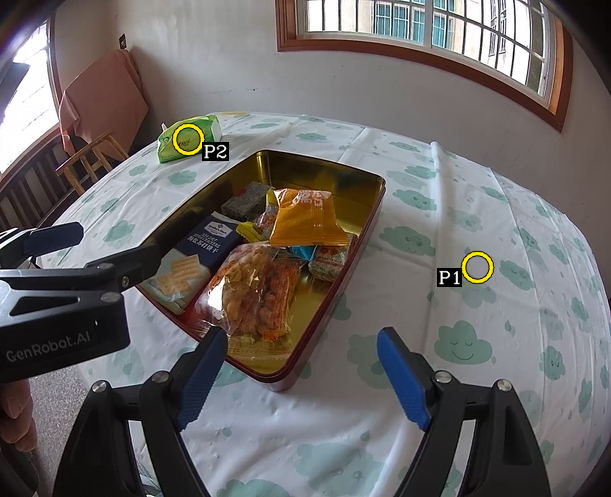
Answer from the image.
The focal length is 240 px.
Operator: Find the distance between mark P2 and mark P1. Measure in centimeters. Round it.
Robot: 53cm
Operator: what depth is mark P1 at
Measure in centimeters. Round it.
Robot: 22cm
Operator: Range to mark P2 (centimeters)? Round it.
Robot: 39cm
